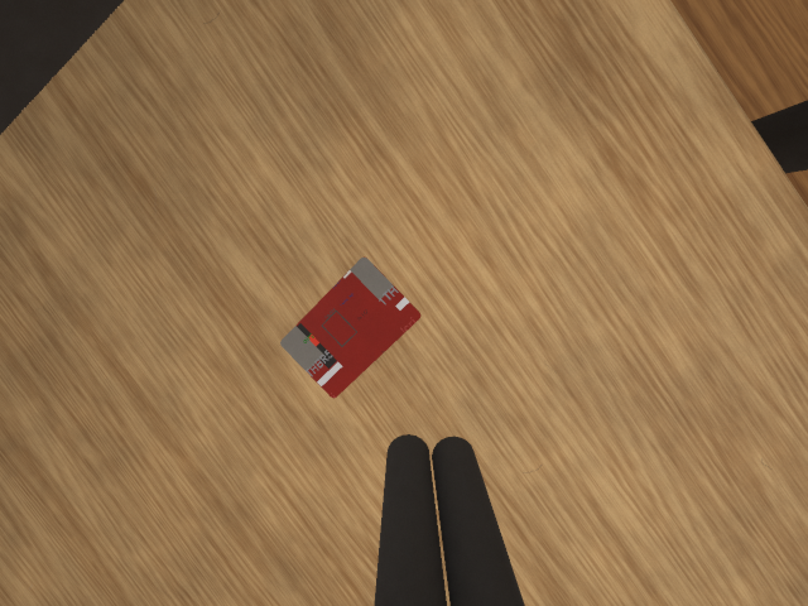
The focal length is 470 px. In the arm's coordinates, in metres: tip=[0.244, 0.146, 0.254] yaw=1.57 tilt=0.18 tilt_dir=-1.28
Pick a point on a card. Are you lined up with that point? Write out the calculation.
Card: pixel (350, 327)
Going straight down, the gripper lands at: (461, 327)
Offset right in the picture: about -0.072 m
Offset up in the picture: about -0.007 m
Picture right, in the arm's axes = (cos(yaw), sin(yaw)) = (cos(1.57), sin(1.57)) = (0.001, 1.000)
Picture up, in the arm's axes = (-sin(yaw), cos(yaw)) = (-1.000, 0.001)
Move = offset right * picture right + offset up * picture up = -0.072 * (0.001, 1.000) + (-0.007) * (-1.000, 0.001) = (0.007, -0.072) m
Goal = tip + move = (0.244, 0.146) + (0.007, -0.072) = (0.251, 0.074) m
Distance to move = sqrt(0.007^2 + (-0.072)^2) = 0.072 m
Lined up (within 0.02 m)? 0.072 >= 0.02, so no
